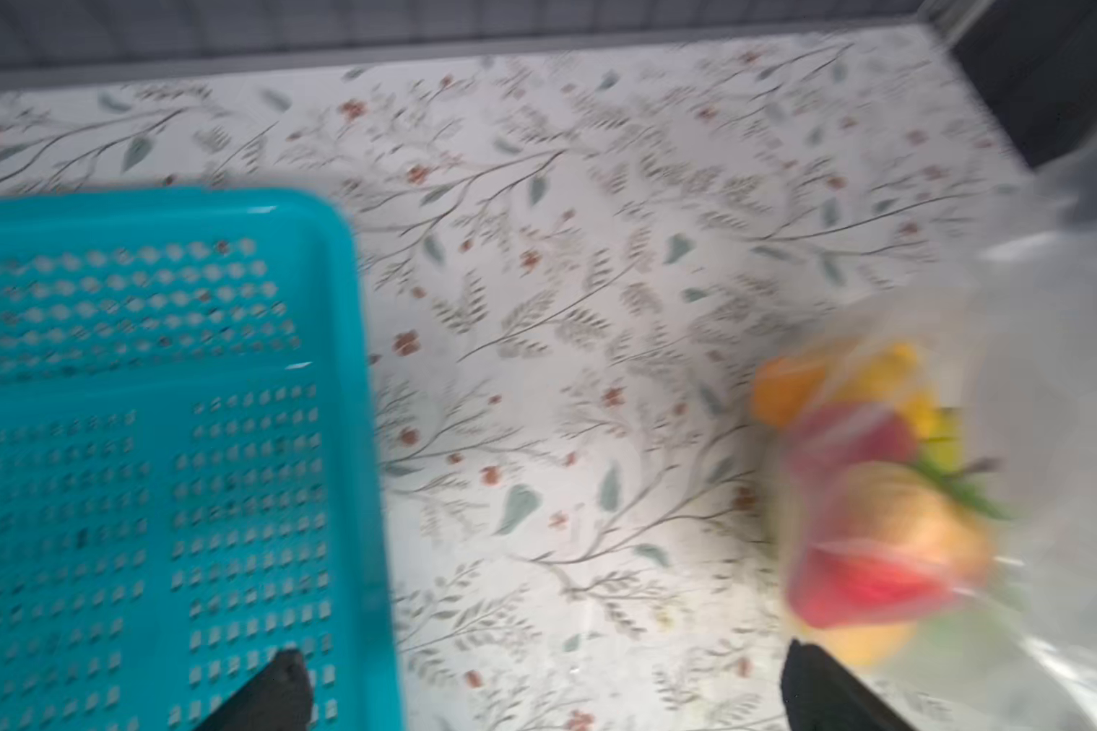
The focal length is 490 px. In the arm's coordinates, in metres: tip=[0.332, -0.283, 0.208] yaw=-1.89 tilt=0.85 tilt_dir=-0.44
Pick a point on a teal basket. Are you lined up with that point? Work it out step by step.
Teal basket: pixel (79, 413)
Spot straight below the gripper: (496, 630)
Offset right in the picture: about -0.242 m
Offset up in the picture: about 0.110 m
Picture right, in the arm's axes = (cos(yaw), sin(yaw)) = (cos(-1.89), sin(-1.89)) = (-0.314, -0.949)
Picture up, in the arm's axes = (-sin(yaw), cos(yaw)) = (0.949, -0.314)
Move = offset right * picture right + offset up * picture up = -0.242 * (-0.314, -0.949) + 0.110 * (0.949, -0.314) = (0.180, 0.195) m
Goal = tip + move = (0.332, -0.283) + (0.180, 0.195) = (0.512, -0.088) m
Length of the move = sqrt(0.180^2 + 0.195^2) = 0.265 m
Lined up (within 0.02 m)? 0.265 >= 0.02, so no
